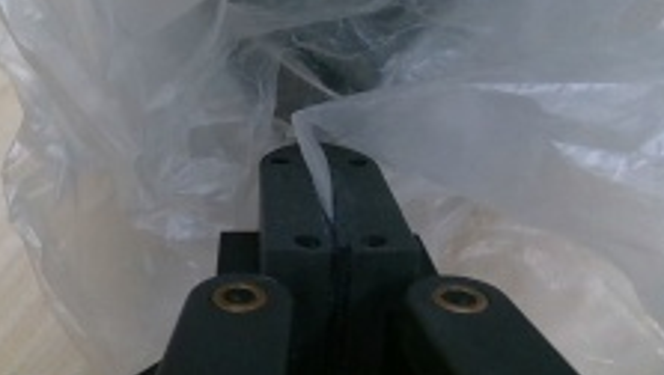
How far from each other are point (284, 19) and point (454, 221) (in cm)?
5.9

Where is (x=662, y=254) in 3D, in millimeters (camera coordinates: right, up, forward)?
(66, -14, 137)

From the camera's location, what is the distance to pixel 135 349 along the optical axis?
5.04 inches

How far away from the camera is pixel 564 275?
0.456 ft

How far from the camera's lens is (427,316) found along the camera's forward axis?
0.07 m

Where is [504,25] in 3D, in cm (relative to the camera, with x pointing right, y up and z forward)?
(3.9, 3.8, 15.5)

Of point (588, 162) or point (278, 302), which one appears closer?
point (278, 302)

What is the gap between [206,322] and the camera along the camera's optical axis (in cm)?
7.0

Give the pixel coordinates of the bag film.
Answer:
[602,66]

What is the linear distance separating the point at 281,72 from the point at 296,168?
0.133ft

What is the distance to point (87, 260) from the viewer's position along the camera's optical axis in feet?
0.43

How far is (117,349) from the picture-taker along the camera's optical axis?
13.0 cm

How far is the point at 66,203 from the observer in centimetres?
13.3

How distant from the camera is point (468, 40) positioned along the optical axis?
15.3 cm

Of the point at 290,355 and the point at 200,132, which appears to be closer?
the point at 290,355

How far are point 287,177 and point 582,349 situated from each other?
77 millimetres

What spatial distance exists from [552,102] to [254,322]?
91 millimetres

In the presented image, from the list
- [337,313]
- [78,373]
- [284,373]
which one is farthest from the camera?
[78,373]
